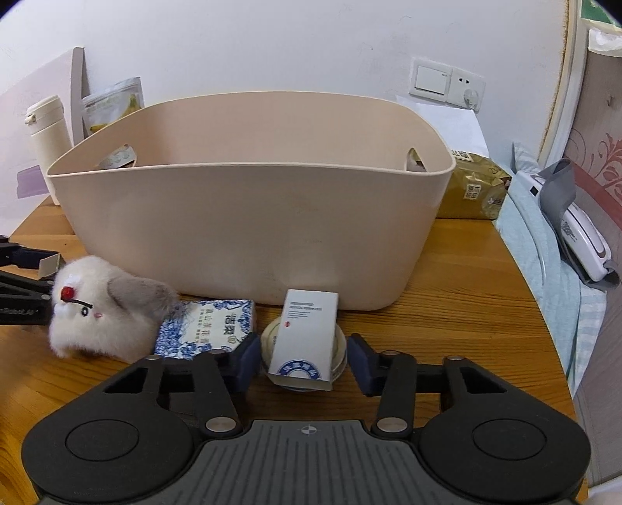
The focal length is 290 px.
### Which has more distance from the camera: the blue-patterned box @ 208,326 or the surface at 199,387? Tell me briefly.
Probably the blue-patterned box @ 208,326.

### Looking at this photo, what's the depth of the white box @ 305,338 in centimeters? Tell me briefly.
Estimated at 14.1 cm.

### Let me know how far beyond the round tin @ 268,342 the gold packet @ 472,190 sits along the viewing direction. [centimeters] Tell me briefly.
The gold packet @ 472,190 is 13.1 cm farther back.

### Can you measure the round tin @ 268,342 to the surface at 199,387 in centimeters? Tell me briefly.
Looks like 7.5 cm.

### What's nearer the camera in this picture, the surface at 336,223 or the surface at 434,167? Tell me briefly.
That's the surface at 336,223.

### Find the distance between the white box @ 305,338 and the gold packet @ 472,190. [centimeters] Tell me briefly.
My estimate is 26.0 cm.

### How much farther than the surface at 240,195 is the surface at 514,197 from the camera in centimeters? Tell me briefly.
Estimated 21.1 cm.

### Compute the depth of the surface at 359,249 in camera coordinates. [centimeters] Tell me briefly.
Approximately 15.6 cm.

